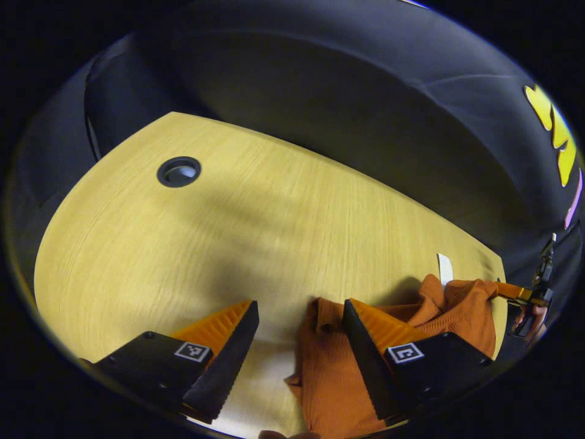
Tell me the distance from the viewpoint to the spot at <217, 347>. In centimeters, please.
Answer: Roughly 7.7 cm.
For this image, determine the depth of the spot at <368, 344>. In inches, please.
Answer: Roughly 3.3 in.
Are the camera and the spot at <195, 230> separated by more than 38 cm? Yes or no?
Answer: No.
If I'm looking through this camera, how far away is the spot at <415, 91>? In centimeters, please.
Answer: Roughly 14.4 cm.
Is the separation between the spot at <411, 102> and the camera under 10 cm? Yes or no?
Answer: No.
